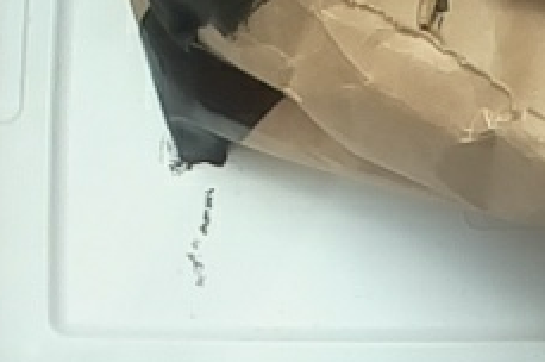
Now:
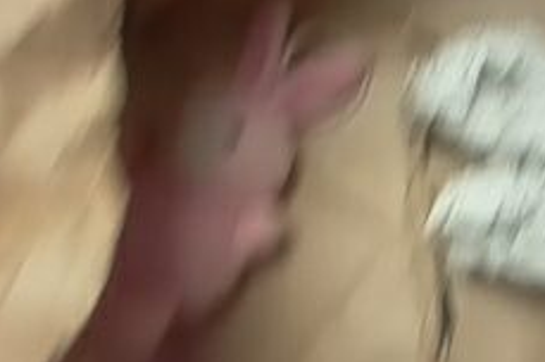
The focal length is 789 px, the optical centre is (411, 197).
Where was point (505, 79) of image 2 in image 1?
out of view
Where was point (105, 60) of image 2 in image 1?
out of view
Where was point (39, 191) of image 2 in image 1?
out of view
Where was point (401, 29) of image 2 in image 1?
out of view
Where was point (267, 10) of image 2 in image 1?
out of view
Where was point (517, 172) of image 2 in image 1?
out of view
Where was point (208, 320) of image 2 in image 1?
out of view
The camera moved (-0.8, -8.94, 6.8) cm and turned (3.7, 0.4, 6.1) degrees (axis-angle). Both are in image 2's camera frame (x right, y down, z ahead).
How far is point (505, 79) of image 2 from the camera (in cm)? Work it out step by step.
Same point in image 1: out of view, so can't triangulate
Depth ~ 21.7 cm
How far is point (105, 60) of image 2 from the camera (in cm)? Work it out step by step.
Same point in image 1: out of view, so can't triangulate
Depth ~ 14.3 cm
